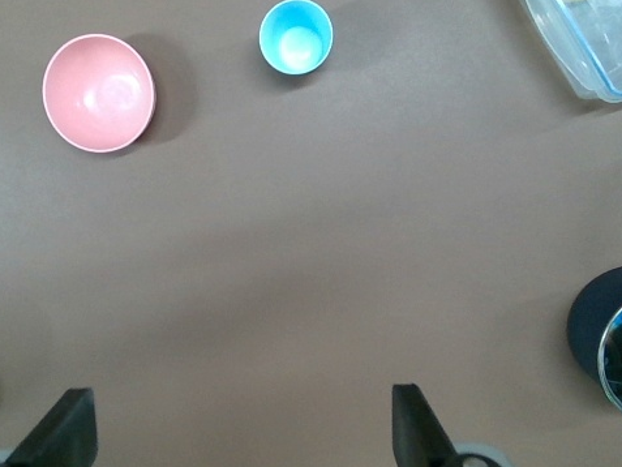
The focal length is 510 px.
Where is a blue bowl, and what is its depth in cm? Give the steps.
Location: (295, 33)
Endpoints: (260, 36), (333, 36)
Size in the image = 333 - 260 = 73 px
Real size ~ 8.2 cm
Distance = focal length * real size / size in the image = 510 * 8.2 / 73 = 57.3 cm
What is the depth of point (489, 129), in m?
0.595
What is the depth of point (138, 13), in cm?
61.9
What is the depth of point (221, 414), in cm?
68.4
